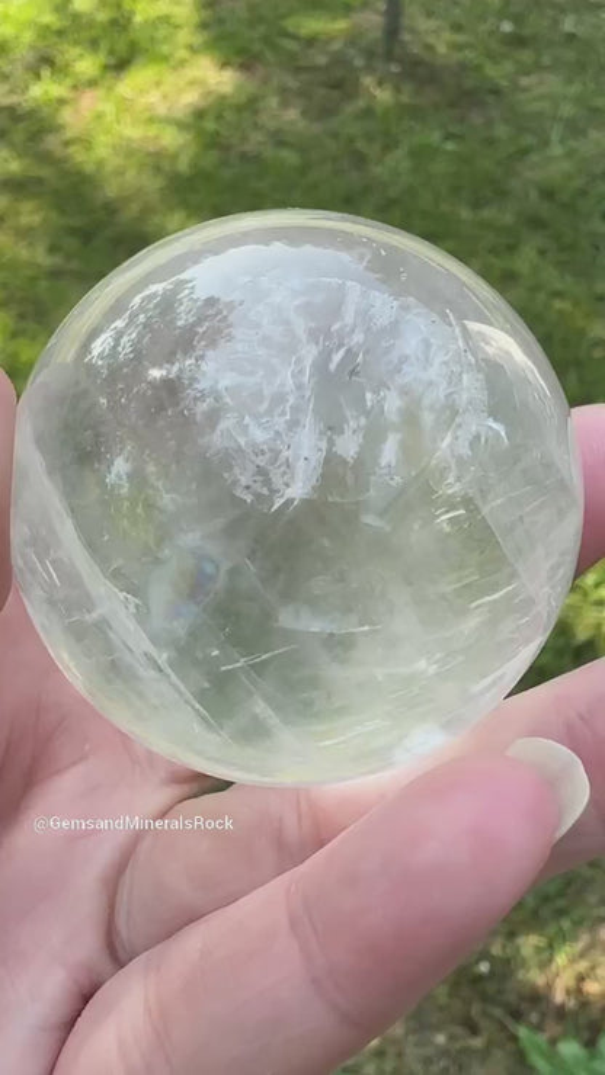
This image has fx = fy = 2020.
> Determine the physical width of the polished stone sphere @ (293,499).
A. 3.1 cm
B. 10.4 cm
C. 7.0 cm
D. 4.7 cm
C
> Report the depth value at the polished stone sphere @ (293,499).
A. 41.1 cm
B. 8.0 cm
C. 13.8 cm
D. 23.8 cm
D
